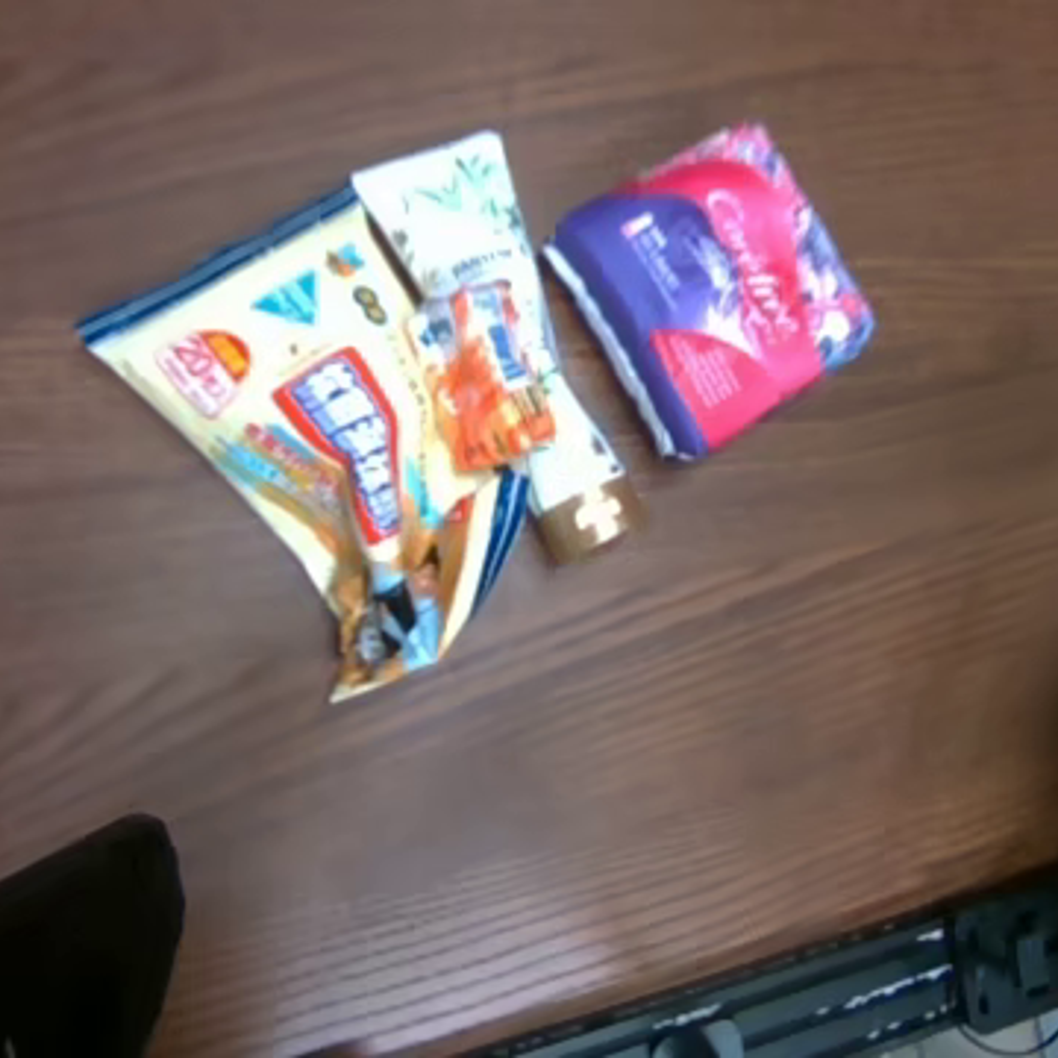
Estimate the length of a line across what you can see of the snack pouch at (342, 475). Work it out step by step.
Real size: about 20.4 cm
Edges: (214, 260), (446, 649)
Size in pixels = sqrt((446 - 214)^2 + (649 - 260)^2) = 453 px
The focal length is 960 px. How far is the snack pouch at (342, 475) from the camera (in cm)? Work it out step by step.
Distance from the camera = focal length * real size / size in pixels = 960 * 20.4 / 453 = 43.2 cm
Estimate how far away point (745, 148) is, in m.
0.472
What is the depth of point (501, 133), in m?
0.492
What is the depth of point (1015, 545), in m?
0.571
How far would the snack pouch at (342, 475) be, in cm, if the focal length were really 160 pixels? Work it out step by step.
Distance from the camera = focal length * real size / size in pixels = 160 * 20.4 / 453 = 7.2 cm
